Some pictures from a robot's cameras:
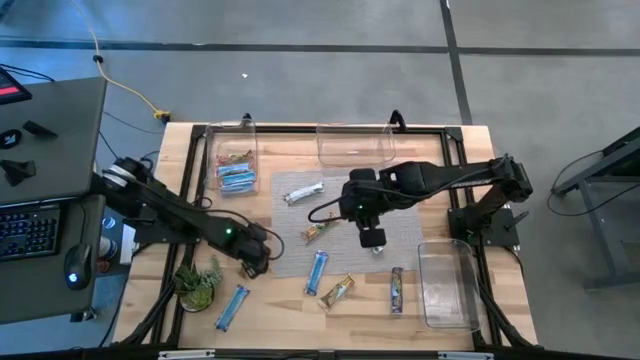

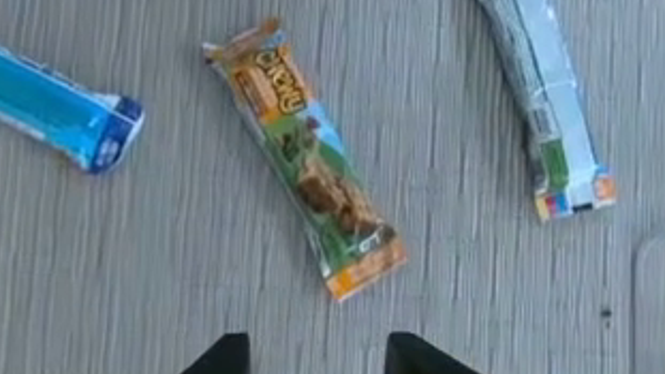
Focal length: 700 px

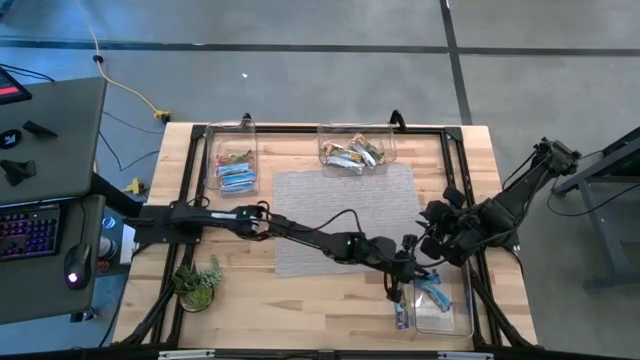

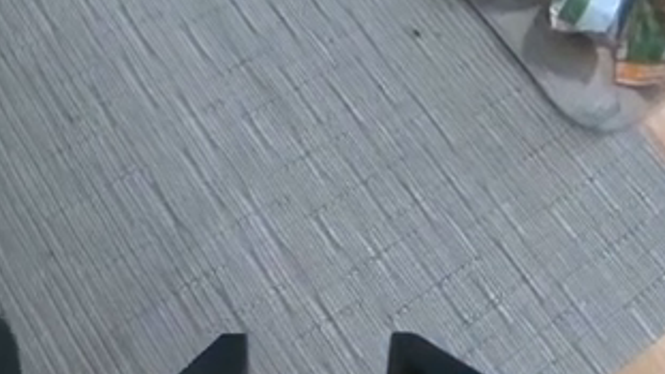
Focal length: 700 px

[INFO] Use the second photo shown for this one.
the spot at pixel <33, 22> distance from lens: 12.7 inches.
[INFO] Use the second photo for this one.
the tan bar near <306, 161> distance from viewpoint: 13.0 inches.
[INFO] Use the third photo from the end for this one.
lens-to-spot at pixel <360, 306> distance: 13.5 inches.
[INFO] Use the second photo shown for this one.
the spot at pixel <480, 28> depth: 14.9 inches.
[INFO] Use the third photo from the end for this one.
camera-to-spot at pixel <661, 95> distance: 15.8 inches.
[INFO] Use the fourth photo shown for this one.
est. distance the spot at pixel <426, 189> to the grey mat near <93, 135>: 6.0 inches.
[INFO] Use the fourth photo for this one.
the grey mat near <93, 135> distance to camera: 11.8 inches.
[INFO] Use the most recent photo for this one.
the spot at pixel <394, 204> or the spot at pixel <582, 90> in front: The spot at pixel <394, 204>.
